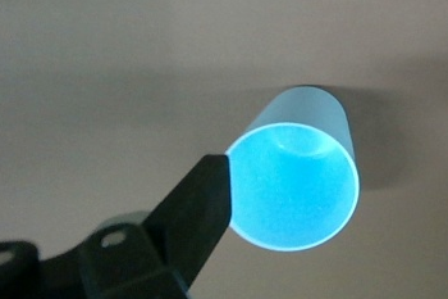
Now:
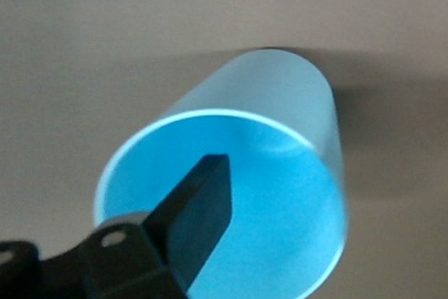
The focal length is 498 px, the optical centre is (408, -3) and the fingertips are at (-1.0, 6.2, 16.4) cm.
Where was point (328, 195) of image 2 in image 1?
[347, 178]
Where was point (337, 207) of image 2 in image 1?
[353, 186]
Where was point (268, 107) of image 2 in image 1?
[311, 118]
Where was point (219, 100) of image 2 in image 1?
[279, 116]
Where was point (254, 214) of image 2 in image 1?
[292, 199]
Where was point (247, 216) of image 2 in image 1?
[288, 200]
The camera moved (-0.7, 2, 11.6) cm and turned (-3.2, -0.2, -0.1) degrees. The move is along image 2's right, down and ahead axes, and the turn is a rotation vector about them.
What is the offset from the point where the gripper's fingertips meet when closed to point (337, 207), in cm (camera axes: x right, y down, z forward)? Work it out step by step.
Match in image 1: (353, 186)
Lens distortion: small
Without the rotation = (353, 186) rotated by (3.2, 0.2, 0.1) degrees = (356, 155)
Shift in y = 155 − 207 = -52 px
Pixels from centre = 155 − (-3) = 158 px
Depth = (focal length × move down − pixels from centre × move ahead) ÷ shift = (498 × 2 − 158 × 11.6) ÷ (-52) = (996 − 1832.8) ÷ (-52) = -836.8 ÷ (-52) = 16.1 cm
Right of the camera = (x − centre x) × depth ÷ focal length = (337 − 408) × 16.1 ÷ 498 = -2.3 cm
Down from the camera = (y − centre y) × depth ÷ focal length = (207 − (-3)) × 16.1 ÷ 498 = 6.8 cm
From the fingertips = (right, down, depth) − fingertips = (-2.3, 6.8, 16.1) − (-1.0, 6.2, 16.4) = (-1.3, 0.6, -0.3) cm
Between the fingers? yes
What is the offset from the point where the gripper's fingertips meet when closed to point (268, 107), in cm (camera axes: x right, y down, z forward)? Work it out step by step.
Match in image 1: (311, 118)
Lens distortion: small
Without the rotation = (311, 118) rotated by (3.2, 0.2, 0.1) degrees = (314, 89)
Shift in x = 314 − 268 = 46 px
Pixels from centre = 314 − 408 = -94 px
Depth = (focal length × move right − pixels from centre × move ahead) ÷ shift = (498 × (-0.7) − (-94) × 11.6) ÷ 46 = (-348.6 − (-1090.4)) ÷ 46 = 741.8 ÷ 46 = 16.1 cm
Right of the camera = (x − centre x) × depth ÷ focal length = (268 − 408) × 16.1 ÷ 498 = -4.5 cm
Down from the camera = (y − centre y) × depth ÷ focal length = (107 − (-3)) × 16.1 ÷ 498 = 3.6 cm
From the fingertips = (right, down, depth) − fingertips = (-4.5, 3.6, 16.1) − (-1.0, 6.2, 16.4) = (-3.5, -2.6, -0.3) cm
Between the fingers? no
